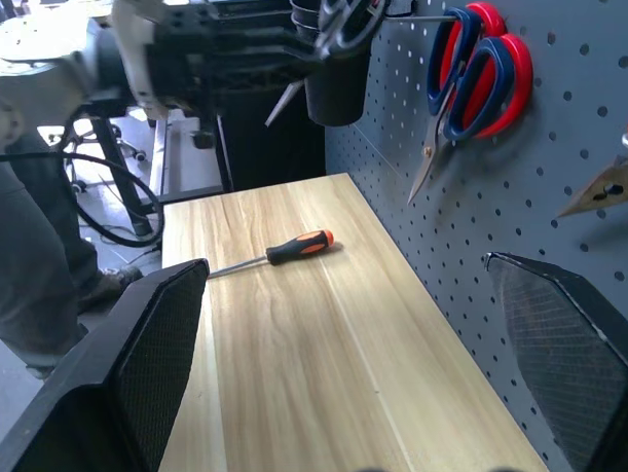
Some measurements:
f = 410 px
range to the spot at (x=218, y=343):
0.410 m
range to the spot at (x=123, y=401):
0.061 m
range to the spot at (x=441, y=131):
0.307 m
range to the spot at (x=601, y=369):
0.065 m
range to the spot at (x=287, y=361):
0.391 m
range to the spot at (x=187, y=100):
0.264 m
